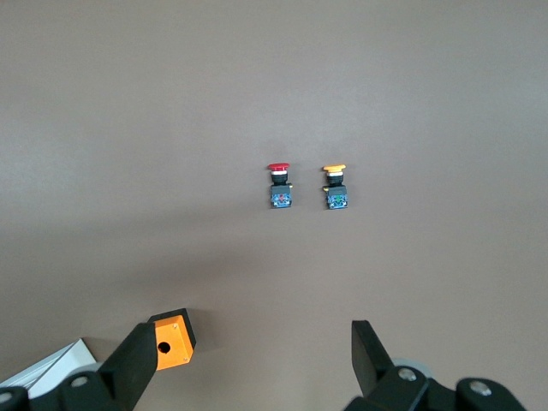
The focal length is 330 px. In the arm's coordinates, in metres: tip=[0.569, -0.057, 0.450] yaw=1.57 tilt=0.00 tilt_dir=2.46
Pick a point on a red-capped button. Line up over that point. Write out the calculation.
Red-capped button: at (278, 166)
Spot straight below the gripper: (267, 211)
Error right in the image: about 0.021 m
Error up in the image: about 0.082 m
Image right, in the arm's axes = (cos(yaw), sin(yaw)) = (cos(1.57), sin(1.57)) = (0.001, 1.000)
Image up, in the arm's axes = (-sin(yaw), cos(yaw)) = (-1.000, 0.001)
Move = error right * image right + error up * image up = 0.021 * (0.001, 1.000) + 0.082 * (-1.000, 0.001) = (-0.082, 0.021) m
Target = tip + move = (0.569, -0.057) + (-0.082, 0.021) = (0.487, -0.036) m
Distance to move = sqrt((-0.082)^2 + 0.021^2) = 0.085 m
Already lined up (within 0.02 m)? 0.085 >= 0.02, so no
